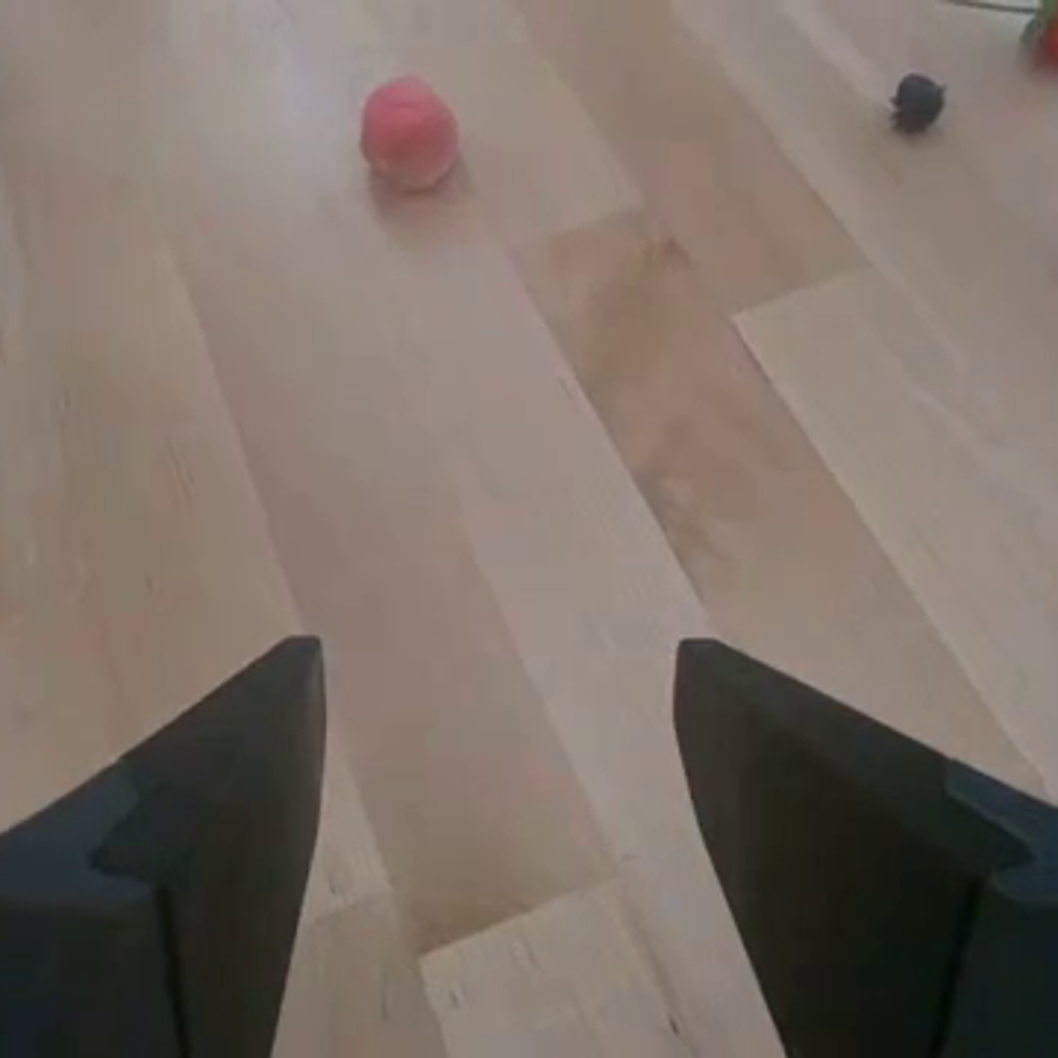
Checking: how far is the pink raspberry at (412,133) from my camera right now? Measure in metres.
0.284 metres
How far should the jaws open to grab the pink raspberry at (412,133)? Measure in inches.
1.2 inches
